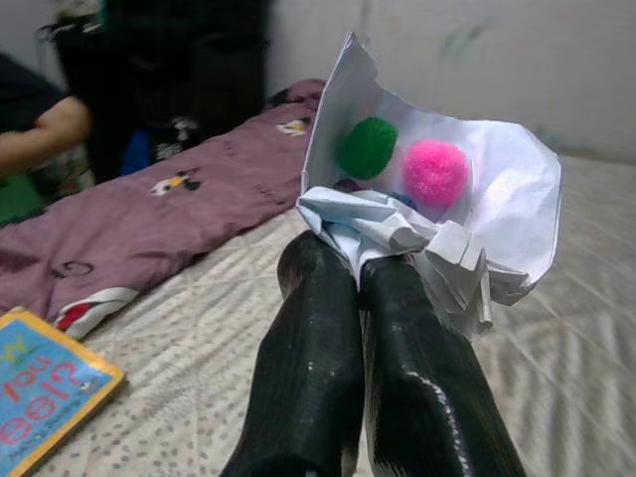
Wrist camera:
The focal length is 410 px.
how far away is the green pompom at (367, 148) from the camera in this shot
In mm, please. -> Approx. 121 millimeters
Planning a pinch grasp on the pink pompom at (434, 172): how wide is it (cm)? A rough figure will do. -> Approx. 2 centimeters
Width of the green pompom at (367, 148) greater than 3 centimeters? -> No
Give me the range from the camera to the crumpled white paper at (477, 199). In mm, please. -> Approx. 130 millimeters
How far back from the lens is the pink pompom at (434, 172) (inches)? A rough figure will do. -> Approx. 5 inches
